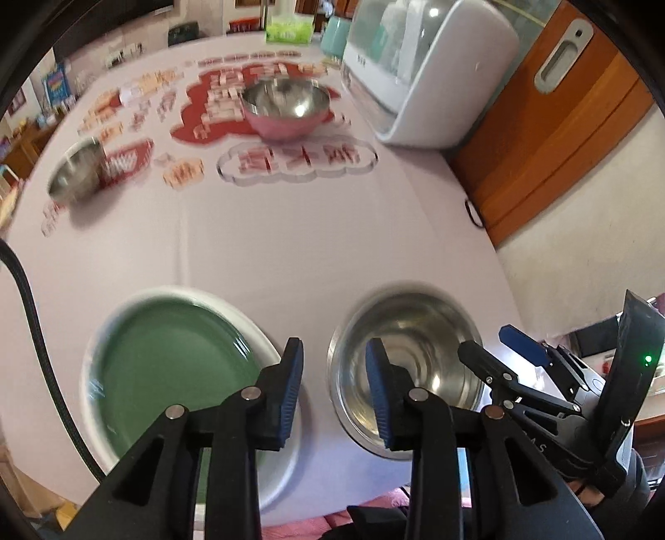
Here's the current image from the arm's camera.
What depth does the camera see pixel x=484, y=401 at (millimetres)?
237
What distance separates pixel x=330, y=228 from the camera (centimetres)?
27.9
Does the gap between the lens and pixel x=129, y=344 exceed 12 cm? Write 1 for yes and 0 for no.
1
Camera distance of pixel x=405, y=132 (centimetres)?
31.2
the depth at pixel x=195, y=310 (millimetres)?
188
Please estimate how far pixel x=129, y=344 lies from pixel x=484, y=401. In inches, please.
14.8
